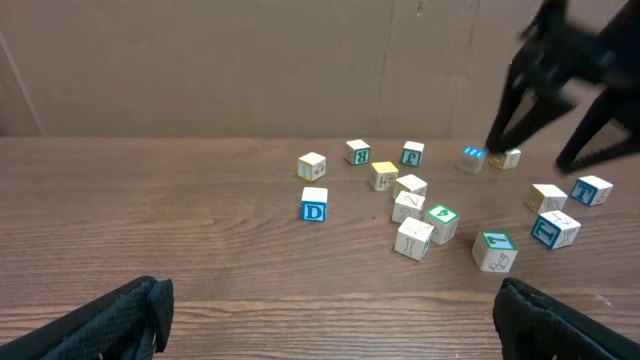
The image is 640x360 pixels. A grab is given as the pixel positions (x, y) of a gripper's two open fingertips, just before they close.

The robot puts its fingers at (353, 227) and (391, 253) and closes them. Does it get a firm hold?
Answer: No

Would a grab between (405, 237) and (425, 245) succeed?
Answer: No

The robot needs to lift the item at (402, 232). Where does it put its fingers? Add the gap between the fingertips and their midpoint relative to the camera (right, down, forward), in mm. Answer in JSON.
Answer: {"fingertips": [[389, 225], [440, 267]], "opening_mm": 76, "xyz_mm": [100, 69, 354]}

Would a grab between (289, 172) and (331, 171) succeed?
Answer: Yes

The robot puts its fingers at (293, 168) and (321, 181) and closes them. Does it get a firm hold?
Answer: Yes

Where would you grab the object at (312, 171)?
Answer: [[291, 172], [331, 173]]

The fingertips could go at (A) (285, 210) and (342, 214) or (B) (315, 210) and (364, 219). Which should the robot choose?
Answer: A

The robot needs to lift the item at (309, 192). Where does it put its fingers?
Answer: [[294, 209], [334, 211]]

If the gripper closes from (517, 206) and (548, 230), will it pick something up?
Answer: No

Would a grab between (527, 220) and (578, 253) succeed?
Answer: Yes

